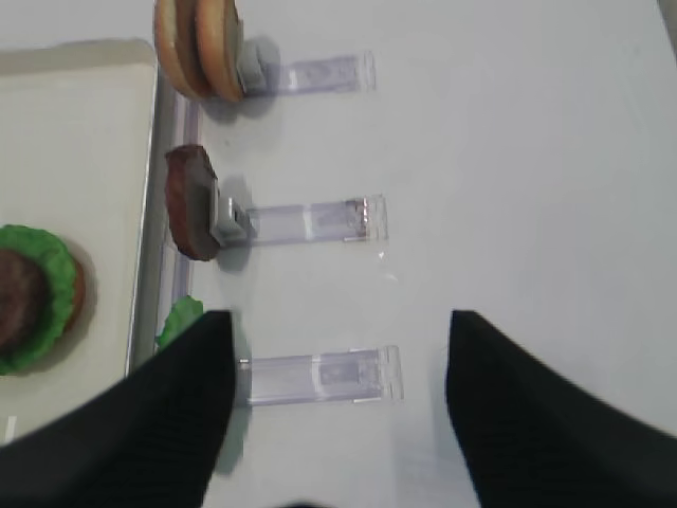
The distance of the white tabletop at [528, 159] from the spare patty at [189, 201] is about 28.2 cm.
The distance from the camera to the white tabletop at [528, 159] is 44.4 cm.
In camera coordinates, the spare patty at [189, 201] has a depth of 35.8 cm.
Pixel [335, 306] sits 41.2 cm from the camera.
